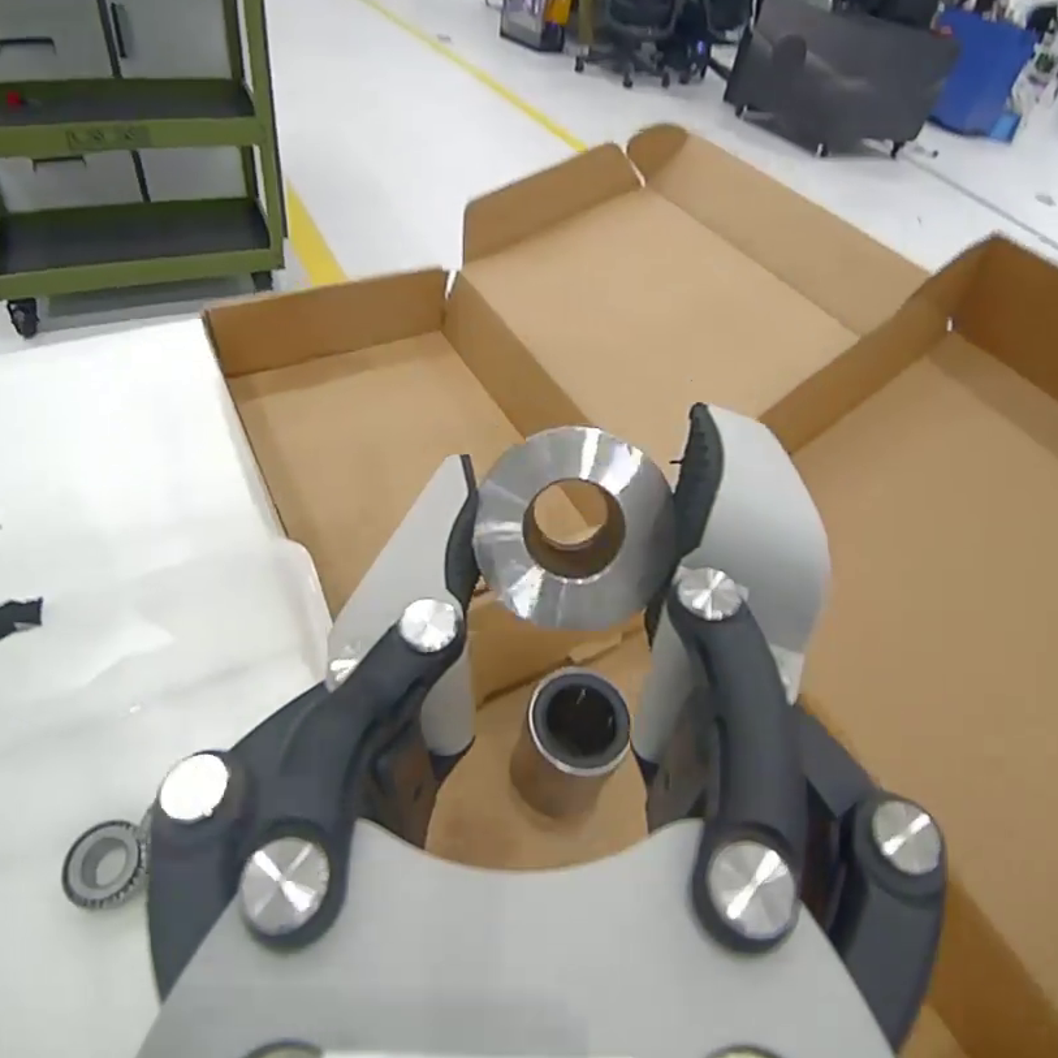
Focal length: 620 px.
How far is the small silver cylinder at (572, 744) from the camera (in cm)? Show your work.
Physical size ≈ 4.6 cm
Edge pixels: (525, 728), (621, 761)
Size in pixels = √((621 − 525)² + (761 − 728)²) = 102 px
Depth = focal length × physical size / size in pixels = 620 × 4.6 / 102 = 28.0 cm
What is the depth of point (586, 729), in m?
0.30
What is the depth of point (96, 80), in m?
1.33
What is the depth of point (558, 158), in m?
2.44
